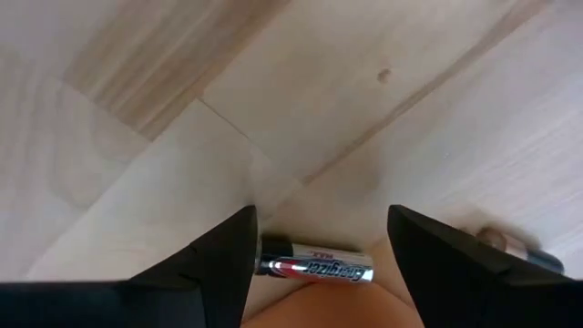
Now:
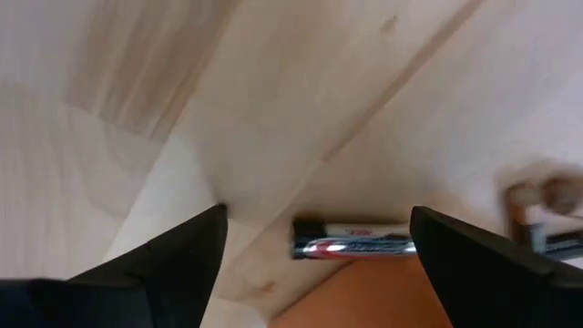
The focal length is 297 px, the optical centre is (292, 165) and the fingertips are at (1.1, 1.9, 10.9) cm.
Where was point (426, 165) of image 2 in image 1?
[394, 196]
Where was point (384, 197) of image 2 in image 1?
[350, 225]
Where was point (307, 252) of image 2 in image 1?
[270, 270]
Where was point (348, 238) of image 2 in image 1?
[311, 259]
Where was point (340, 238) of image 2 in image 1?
[303, 258]
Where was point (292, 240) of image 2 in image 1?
[259, 256]
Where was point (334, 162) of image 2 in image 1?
[313, 186]
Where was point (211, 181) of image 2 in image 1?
[188, 186]
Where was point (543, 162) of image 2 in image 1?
[483, 212]
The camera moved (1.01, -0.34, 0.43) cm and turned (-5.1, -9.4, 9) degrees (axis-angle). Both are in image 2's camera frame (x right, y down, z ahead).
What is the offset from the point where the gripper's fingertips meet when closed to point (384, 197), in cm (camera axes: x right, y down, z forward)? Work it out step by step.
Same point in image 1: (350, 225)
Lens distortion: small
With the camera's turn undone = (350, 225) rotated by (5.1, 9.4, -9) degrees = (409, 186)
Disparity in x = 409 - 384 = 25 px
Pixels from centre = 409 - 292 = 117 px
Depth = (focal length * move right - pixels from centre * move ahead) / disparity = (297 * 1.01 - 117 * 0.43) / 25 = (299.97 - 50.31) / 25 = 249.66 / 25 = 10.0 cm
Right of the camera = (x - centre x) * depth / focal length = (384 - 292) * 10.0 / 297 = 3.1 cm
Down from the camera = (y - centre y) * depth / focal length = (197 - 165) * 10.0 / 297 = 1.1 cm
From the fingertips = (right, down, depth) - fingertips = (3.1, 1.1, 10.0) - (1.1, 1.9, 10.9) = (2.0, -0.8, -0.9) cm
Between the fingers? maybe
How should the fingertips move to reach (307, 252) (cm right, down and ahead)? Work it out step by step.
Same point in image 1: (270, 270)
Lens distortion: small
With the camera's turn undone = (270, 270) rotated by (5.1, 9.4, -9) degrees = (333, 240)
Disparity in x = 333 - 307 = 26 px
Pixels from centre = 333 - 292 = 41 px
Depth = (focal length * move right - pixels from centre * move ahead) / disparity = (297 * 1.01 - 41 * 0.43) / 26 = (299.97 - 17.63) / 26 = 282.34 / 26 = 10.9 cm
Right of the camera = (x - centre x) * depth / focal length = (307 - 292) * 10.9 / 297 = 0.6 cm
Down from the camera = (y - centre y) * depth / focal length = (252 - 165) * 10.9 / 297 = 3.2 cm
From the fingertips = (right, down, depth) - fingertips = (0.6, 3.2, 10.9) - (1.1, 1.9, 10.9) = (-0.5, 1.3, 0.0) cm
Between the fingers? maybe
